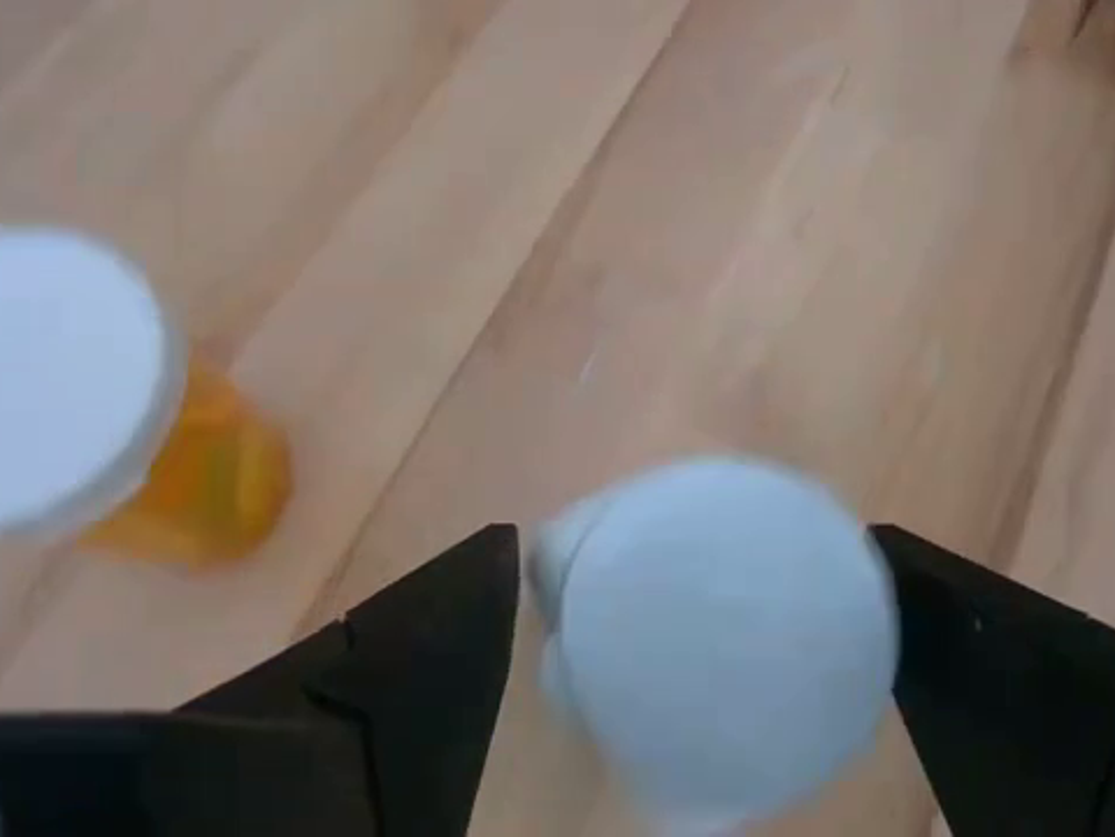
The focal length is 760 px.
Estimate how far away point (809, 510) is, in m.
0.09
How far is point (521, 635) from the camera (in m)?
0.17
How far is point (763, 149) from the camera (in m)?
0.22
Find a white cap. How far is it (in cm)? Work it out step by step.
Location: (38, 347)
Edges: (38, 229), (38, 531)
Span in pixels = 531 - 229 = 302 px
Real span ≈ 4.6 cm
Depth = focal length × real span / span in pixels = 760 × 4.6 / 302 = 11.6 cm
